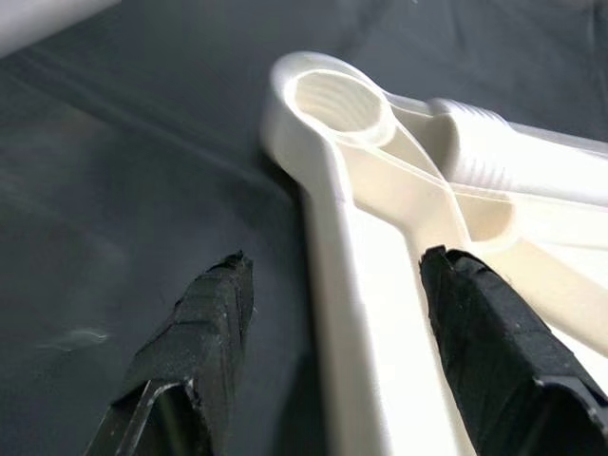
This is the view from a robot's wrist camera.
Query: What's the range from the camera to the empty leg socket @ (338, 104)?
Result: 182 mm
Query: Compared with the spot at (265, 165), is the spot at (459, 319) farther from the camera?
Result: no
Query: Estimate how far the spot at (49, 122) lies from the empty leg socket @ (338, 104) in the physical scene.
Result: 128 mm
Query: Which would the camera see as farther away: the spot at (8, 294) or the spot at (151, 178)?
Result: the spot at (151, 178)
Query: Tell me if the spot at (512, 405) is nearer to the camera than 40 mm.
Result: no
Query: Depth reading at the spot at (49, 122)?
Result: 163 mm
